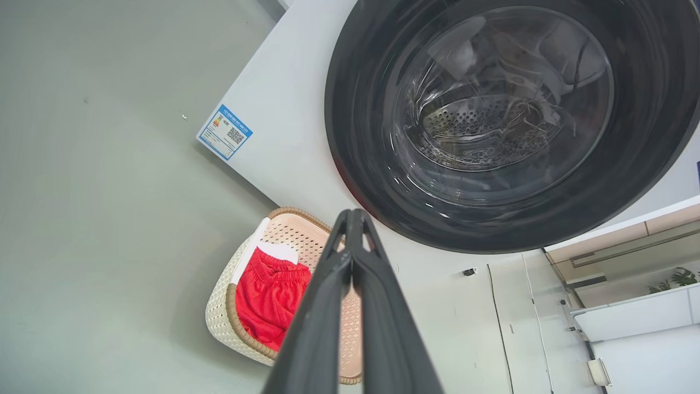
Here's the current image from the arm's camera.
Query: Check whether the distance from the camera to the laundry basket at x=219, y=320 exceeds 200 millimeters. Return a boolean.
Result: true
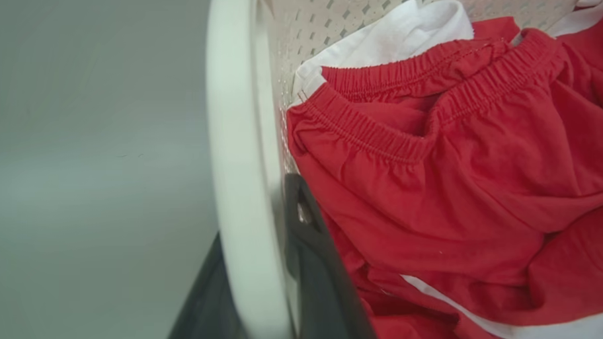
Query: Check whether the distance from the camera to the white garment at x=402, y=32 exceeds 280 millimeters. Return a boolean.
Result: false
